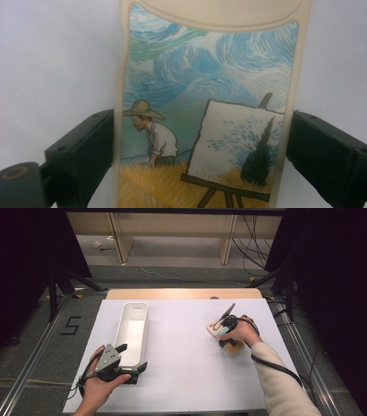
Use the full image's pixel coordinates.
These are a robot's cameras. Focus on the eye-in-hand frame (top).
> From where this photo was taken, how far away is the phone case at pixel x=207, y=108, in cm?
About 7.4cm from the camera.
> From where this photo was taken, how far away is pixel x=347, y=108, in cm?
About 10.0cm from the camera.
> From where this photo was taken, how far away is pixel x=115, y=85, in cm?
About 9.9cm from the camera.
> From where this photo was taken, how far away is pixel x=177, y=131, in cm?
About 7.5cm from the camera.
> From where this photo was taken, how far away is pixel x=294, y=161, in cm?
About 8.1cm from the camera.
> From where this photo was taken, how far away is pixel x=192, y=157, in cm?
About 7.6cm from the camera.
